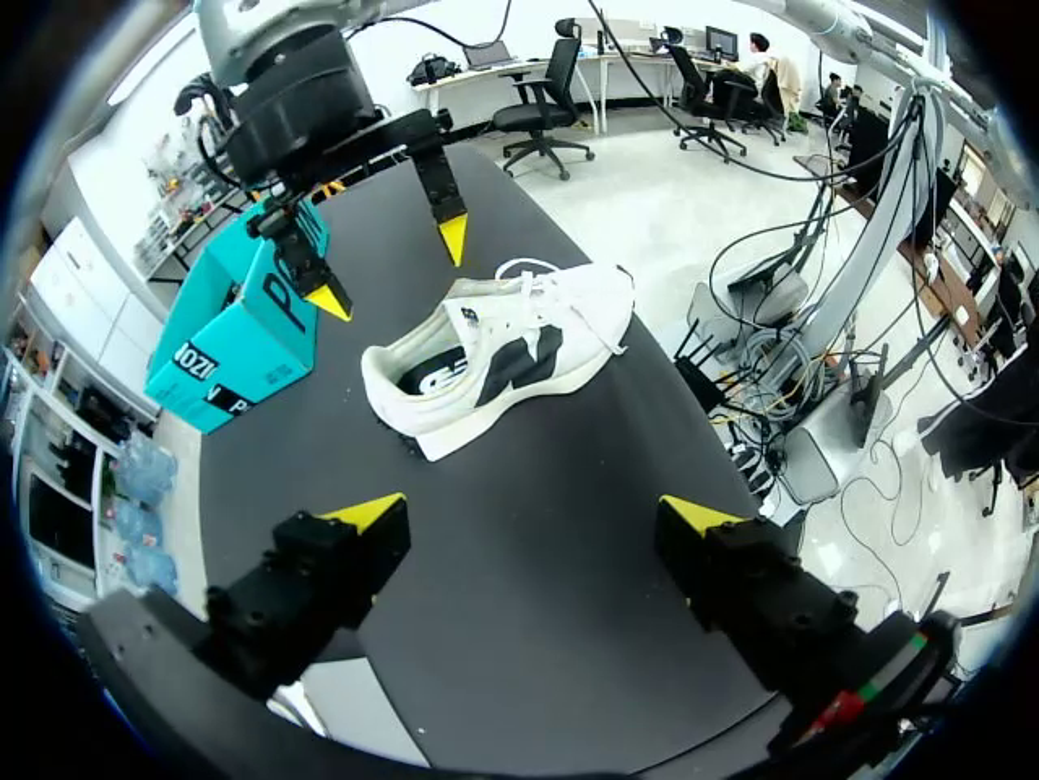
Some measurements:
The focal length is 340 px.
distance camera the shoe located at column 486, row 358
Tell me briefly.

The distance between the lens and the shoe located at column 486, row 358 is 27 cm.

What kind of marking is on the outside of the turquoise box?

Printed lettering

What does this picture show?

A fisheye view of robot grippers with yellow tips over a dark table holding a white sneaker and a turquoise box, in an office-like lab.

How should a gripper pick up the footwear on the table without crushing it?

Grip it gently by the firm heel or sole area and avoid squeezing the soft upper too hard.

